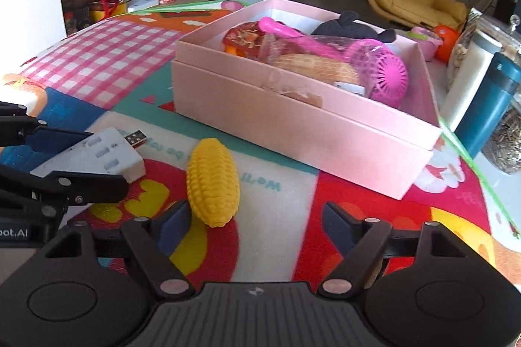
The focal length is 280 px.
What's the actual width across the yellow toy corn? Answer in a sentence. -> The estimated width of the yellow toy corn is 2.7 cm.
what depth is the pink cardboard box at (378, 146) at
Answer in a sentence. -> In this image, the depth of the pink cardboard box at (378, 146) is roughly 16.7 cm.
